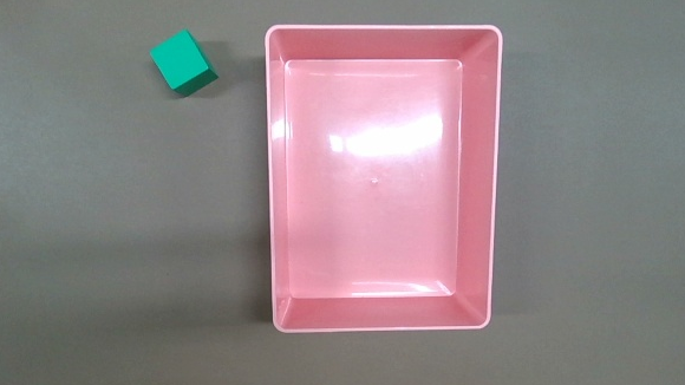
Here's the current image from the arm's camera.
- Does the green cube surpass 4.4 in in width? Reply YES or NO.
- NO
